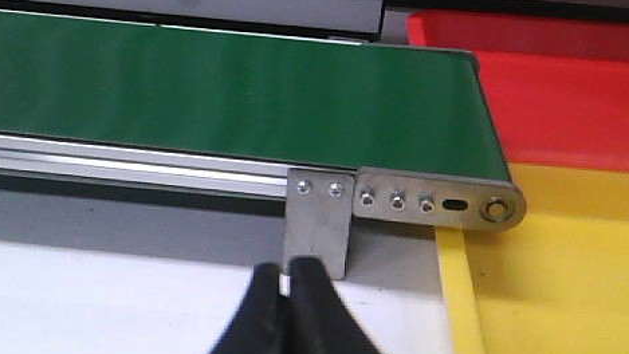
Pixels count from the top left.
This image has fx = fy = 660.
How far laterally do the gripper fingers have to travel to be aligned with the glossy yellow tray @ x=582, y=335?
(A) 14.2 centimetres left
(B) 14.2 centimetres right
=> (B) 14.2 centimetres right
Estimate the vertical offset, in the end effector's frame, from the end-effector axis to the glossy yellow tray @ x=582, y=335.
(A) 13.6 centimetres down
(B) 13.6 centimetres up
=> (A) 13.6 centimetres down
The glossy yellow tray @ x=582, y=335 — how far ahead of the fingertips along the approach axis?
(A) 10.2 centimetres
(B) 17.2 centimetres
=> (B) 17.2 centimetres
